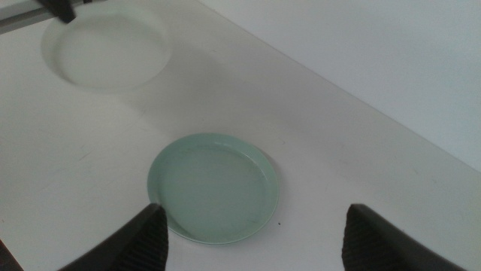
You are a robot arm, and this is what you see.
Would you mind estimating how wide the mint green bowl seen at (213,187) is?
7.4 inches
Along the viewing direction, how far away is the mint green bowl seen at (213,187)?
19.7 inches
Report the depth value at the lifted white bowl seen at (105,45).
24.2 inches
